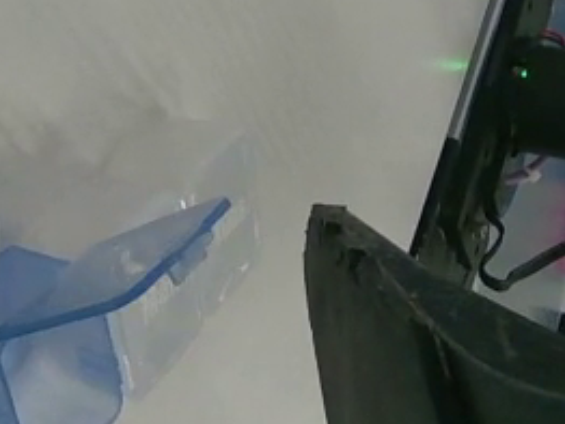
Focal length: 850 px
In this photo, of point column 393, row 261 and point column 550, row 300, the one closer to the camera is point column 393, row 261.
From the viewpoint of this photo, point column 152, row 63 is 194 mm away.
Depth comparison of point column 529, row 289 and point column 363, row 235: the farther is point column 529, row 289.
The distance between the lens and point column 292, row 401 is 318 mm.
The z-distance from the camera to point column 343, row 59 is 298 mm.
